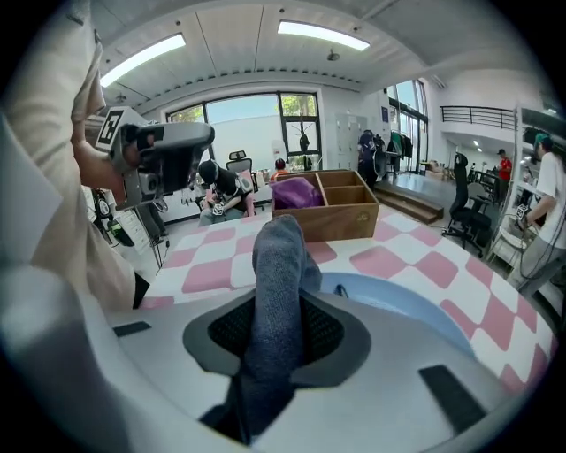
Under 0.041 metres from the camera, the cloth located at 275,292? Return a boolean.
False

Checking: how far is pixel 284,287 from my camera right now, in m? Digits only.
0.08

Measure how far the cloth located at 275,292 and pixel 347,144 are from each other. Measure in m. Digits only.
3.29

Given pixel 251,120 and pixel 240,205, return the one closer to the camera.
pixel 240,205

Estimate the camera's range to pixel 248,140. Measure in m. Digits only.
2.77

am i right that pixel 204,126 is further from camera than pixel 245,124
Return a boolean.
False

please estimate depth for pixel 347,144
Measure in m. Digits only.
2.47

